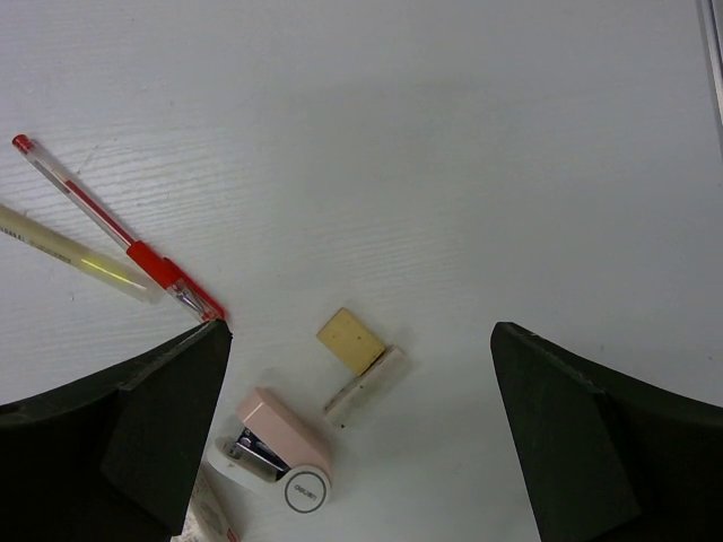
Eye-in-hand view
The small tan eraser seen at 353,339 sits 240 mm from the camera.
The beige stick seen at 73,254 sits 231 mm from the camera.
The red pen seen at 113,233 sits 237 mm from the camera.
The pink stapler seen at 277,439 sits 222 mm from the camera.
The surface at 165,305 sits 241 mm from the camera.
